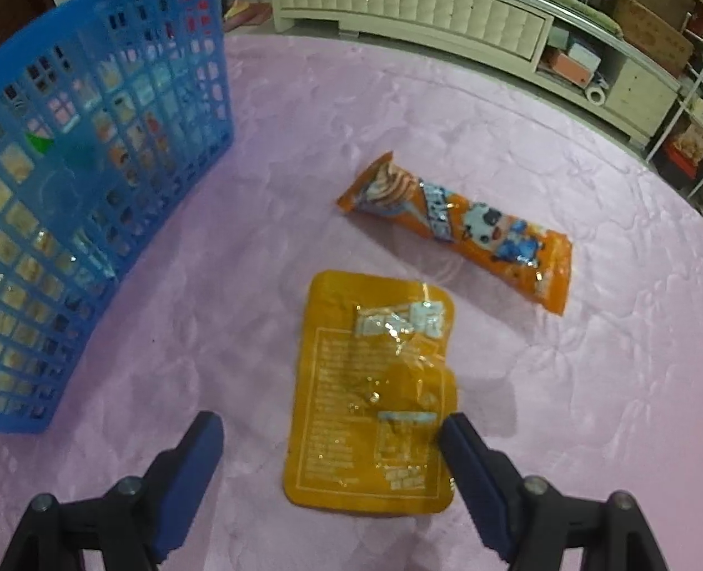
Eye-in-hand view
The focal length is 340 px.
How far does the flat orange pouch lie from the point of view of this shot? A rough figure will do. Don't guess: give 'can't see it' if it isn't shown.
12 cm
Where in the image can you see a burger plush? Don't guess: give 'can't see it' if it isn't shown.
can't see it
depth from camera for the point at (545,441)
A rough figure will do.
12 cm
